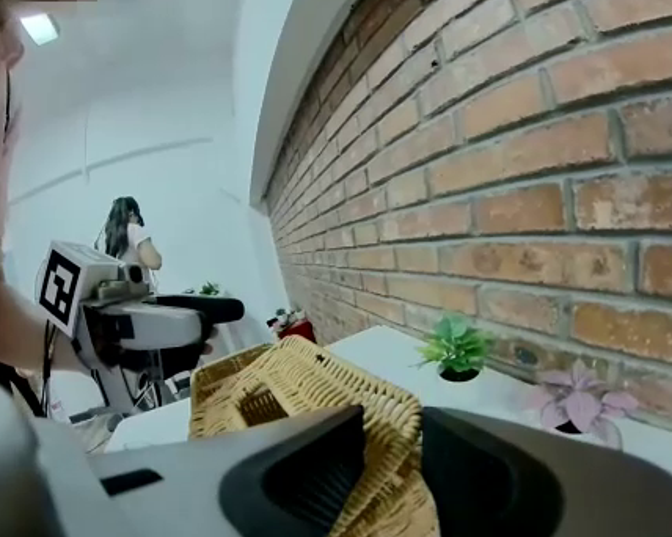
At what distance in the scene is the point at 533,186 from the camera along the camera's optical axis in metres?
0.181

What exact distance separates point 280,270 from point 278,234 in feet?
1.569

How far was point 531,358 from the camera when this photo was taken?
207mm

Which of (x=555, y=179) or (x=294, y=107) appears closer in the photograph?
(x=555, y=179)

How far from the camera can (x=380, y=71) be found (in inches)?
14.25

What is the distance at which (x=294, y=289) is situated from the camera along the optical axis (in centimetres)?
165.8

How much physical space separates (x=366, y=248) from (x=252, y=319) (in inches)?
72.22

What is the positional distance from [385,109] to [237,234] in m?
1.930

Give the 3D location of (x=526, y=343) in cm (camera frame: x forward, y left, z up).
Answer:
(21.3, -22.3, -8.7)

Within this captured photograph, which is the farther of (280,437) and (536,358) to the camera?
(536,358)

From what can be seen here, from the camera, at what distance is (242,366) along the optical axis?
0.321 m

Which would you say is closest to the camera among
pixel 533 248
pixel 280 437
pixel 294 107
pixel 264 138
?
pixel 280 437

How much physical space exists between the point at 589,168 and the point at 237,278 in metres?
2.226

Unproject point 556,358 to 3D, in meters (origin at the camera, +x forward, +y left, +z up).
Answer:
(0.177, -0.238, -0.098)

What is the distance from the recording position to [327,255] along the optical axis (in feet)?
2.711

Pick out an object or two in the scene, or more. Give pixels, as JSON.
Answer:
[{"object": "lid", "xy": [313, 379]}]

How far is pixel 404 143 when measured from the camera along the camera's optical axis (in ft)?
1.157

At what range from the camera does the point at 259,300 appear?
212.3cm
